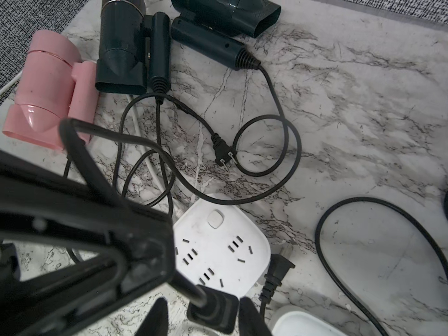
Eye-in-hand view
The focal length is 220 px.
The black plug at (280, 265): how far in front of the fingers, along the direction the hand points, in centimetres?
Around 9.9 centimetres forward.
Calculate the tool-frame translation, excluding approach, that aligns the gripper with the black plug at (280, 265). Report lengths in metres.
Move 0.074 metres to the right and 0.071 metres down.
